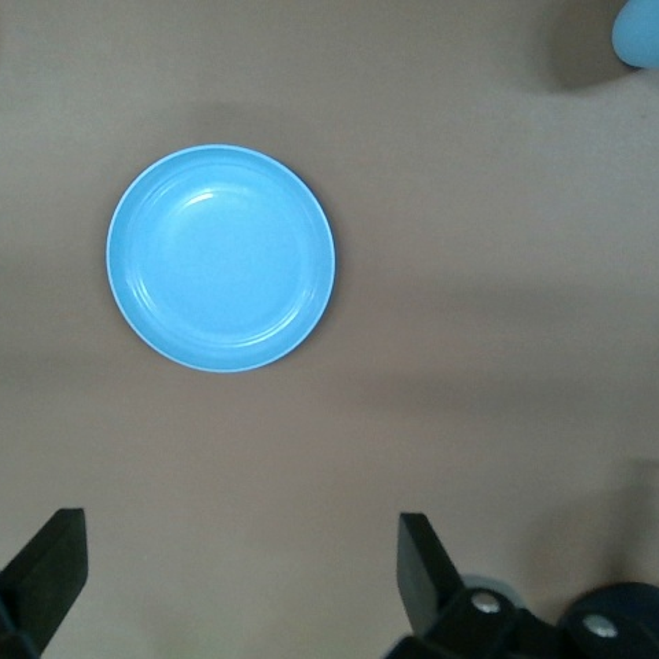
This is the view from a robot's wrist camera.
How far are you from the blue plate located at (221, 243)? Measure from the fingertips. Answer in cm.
About 34.2 cm
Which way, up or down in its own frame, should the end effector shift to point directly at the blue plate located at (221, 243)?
Up
